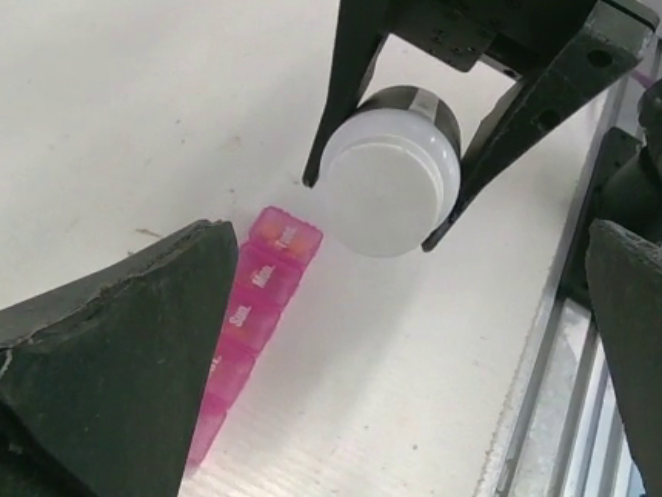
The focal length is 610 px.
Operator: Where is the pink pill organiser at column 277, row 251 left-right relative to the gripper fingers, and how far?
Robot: 75 mm to the left
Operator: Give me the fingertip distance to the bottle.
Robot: 44 mm
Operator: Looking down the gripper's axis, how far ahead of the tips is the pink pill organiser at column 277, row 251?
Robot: 98 mm
